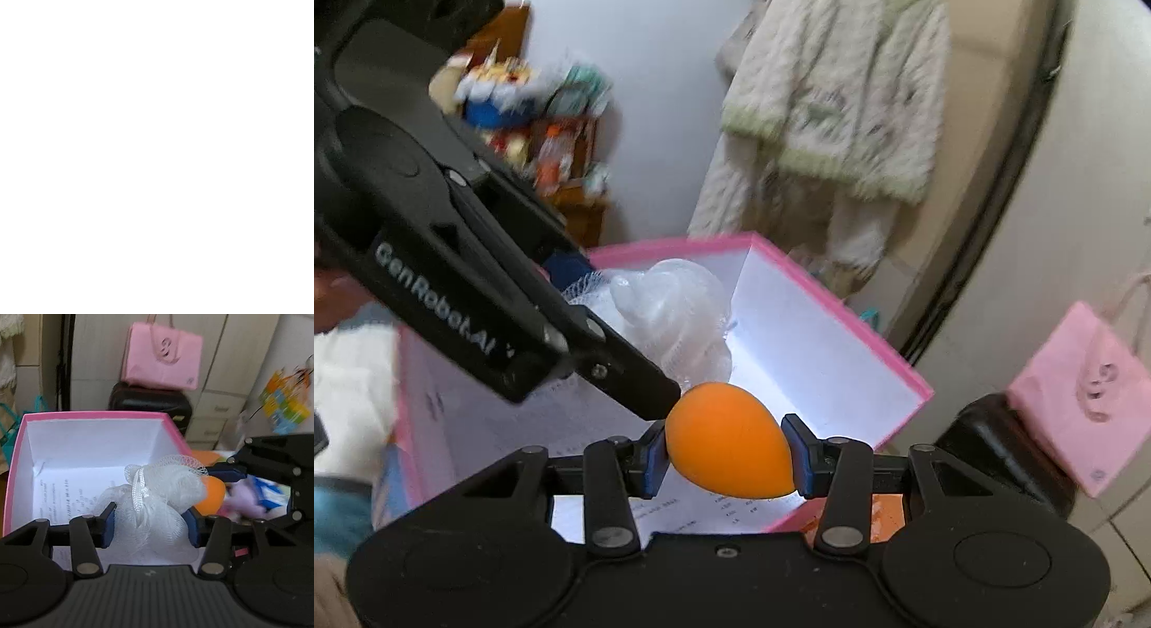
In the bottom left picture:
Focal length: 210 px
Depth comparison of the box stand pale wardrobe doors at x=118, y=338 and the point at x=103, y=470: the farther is the box stand pale wardrobe doors at x=118, y=338.
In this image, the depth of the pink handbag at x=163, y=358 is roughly seventy-nine centimetres.
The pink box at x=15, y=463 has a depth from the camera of nineteen centimetres.
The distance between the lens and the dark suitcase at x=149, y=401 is eighty-four centimetres.
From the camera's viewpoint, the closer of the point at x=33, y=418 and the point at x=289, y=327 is the point at x=33, y=418.
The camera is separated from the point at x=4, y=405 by seventy-five centimetres.
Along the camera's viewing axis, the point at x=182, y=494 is twelve centimetres out.
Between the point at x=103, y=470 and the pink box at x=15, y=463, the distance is sixteen centimetres.
